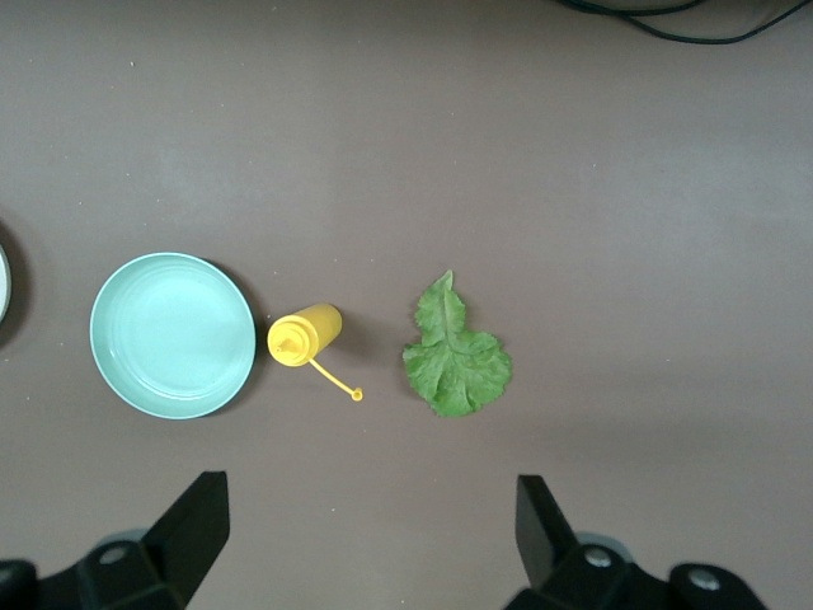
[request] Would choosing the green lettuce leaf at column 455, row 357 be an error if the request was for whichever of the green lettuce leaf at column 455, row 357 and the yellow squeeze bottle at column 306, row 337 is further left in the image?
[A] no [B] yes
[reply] B
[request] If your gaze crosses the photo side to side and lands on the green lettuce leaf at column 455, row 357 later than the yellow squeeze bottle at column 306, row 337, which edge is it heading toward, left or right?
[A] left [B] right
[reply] B
